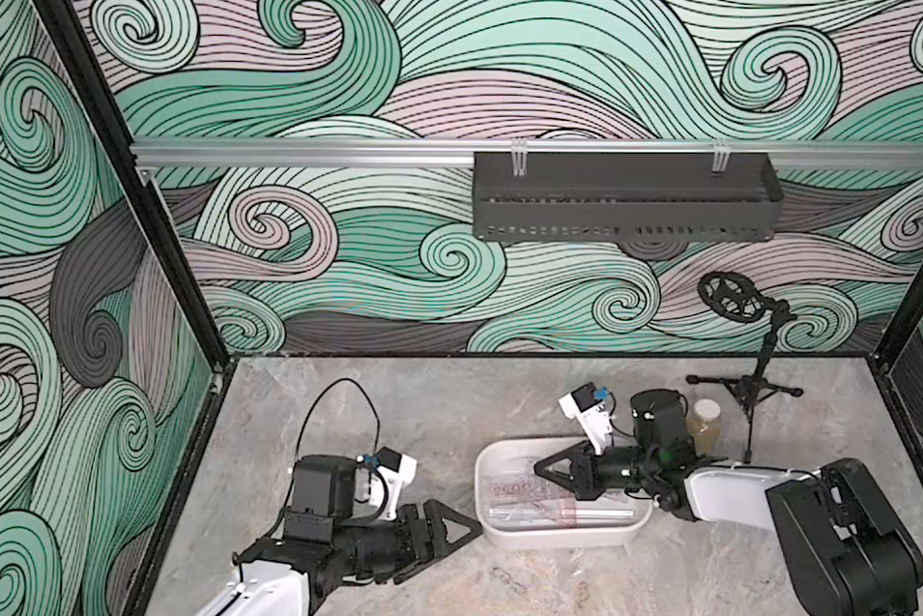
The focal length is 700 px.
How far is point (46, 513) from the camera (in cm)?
83.0
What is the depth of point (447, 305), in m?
1.176
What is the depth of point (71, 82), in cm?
87.7
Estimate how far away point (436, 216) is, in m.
1.083
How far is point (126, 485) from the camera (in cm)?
99.7
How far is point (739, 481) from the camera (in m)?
0.706
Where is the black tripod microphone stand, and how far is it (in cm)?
(738, 298), 98.0 cm
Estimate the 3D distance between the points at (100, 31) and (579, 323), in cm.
78.3
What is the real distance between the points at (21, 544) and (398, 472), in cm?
42.9
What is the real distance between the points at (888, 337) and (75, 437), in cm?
126.9
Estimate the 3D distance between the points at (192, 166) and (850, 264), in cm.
102.1
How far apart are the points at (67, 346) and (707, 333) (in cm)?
96.9
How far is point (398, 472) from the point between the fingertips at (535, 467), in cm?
23.6
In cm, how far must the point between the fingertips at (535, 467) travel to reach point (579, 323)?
34.2
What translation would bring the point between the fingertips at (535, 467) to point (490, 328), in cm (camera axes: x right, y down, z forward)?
-7.5, -22.6, 24.7
